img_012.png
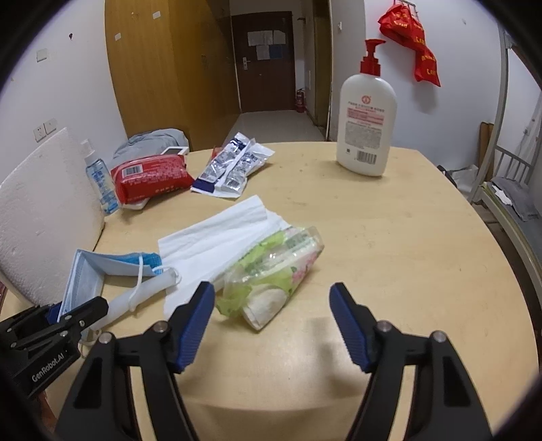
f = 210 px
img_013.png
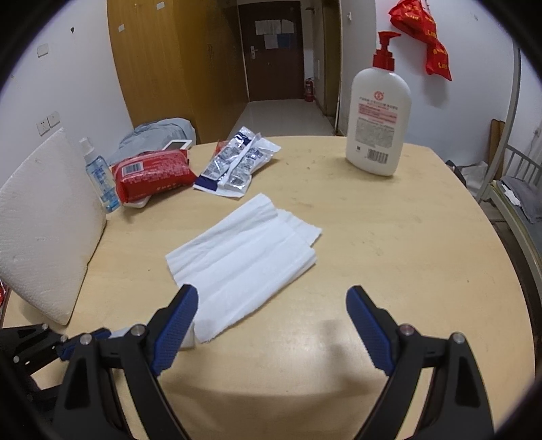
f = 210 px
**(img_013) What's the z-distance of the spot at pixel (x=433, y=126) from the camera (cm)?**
Approx. 107.3 cm.

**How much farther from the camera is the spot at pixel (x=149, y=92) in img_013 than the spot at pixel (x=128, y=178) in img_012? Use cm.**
89.2 cm.

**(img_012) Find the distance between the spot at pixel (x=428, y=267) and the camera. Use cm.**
Approx. 16.3 cm.

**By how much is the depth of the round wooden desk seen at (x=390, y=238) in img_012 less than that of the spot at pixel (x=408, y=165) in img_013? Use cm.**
8.4 cm.

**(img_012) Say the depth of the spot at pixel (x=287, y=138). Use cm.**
Approx. 233.8 cm.

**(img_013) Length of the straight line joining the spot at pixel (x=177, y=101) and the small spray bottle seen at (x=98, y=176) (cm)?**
Approx. 138.8 cm.

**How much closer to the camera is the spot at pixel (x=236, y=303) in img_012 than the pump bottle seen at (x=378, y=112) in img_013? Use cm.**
6.9 cm.

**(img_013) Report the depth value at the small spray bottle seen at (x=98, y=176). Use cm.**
Approx. 22.2 cm.

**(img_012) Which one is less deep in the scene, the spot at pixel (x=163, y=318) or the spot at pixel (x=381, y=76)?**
The spot at pixel (x=163, y=318).

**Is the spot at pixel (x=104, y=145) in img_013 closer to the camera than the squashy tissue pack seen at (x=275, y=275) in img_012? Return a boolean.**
False

